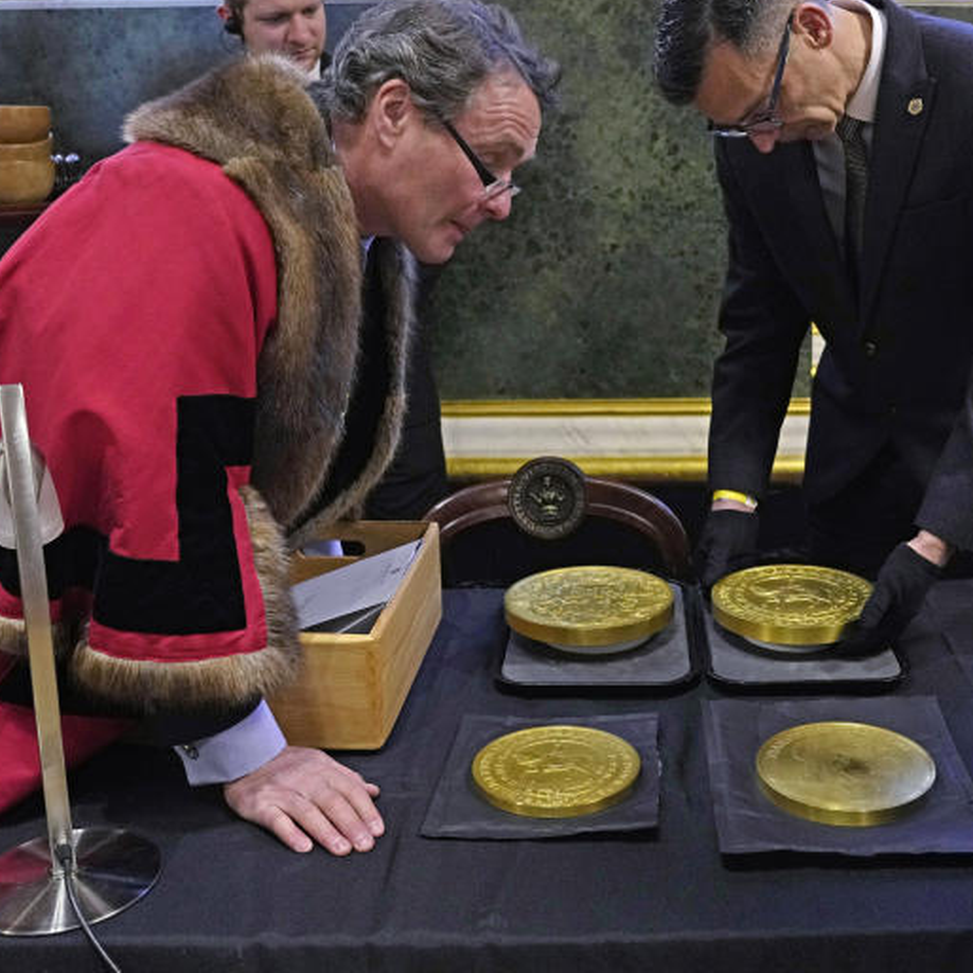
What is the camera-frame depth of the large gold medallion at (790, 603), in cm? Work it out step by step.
Edges: (709, 594), (870, 594)
Actual size across the line of sight ≈ 19.7 cm
Size in pixels = 870 - 709 = 161 px
Focal length ≈ 1320 px
Depth = focal length · actual size / size in pixels = 1320 · 19.7 / 161 = 161.5 cm
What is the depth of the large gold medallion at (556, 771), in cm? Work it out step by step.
Edges: (471, 771), (641, 771)
Actual size across the line of sight ≈ 16.5 cm
Size in pixels = 641 - 471 = 170 px
Depth = focal length · actual size / size in pixels = 1320 · 16.5 / 170 = 128.1 cm
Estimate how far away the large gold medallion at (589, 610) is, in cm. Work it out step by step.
Edges: (503, 605), (675, 605)
Actual size across the line of sight ≈ 20.9 cm
Size in pixels = 675 - 503 = 172 px
Depth = focal length · actual size / size in pixels = 1320 · 20.9 / 172 = 160.4 cm
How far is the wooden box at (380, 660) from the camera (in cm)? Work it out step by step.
Edges: (381, 522), (339, 752)
Actual size across the line of sight ≈ 24.0 cm
Size in pixels = √((381 - 339)² + (752 - 522)²) = 234 px
Depth = focal length · actual size / size in pixels = 1320 · 24.0 / 234 = 135.4 cm
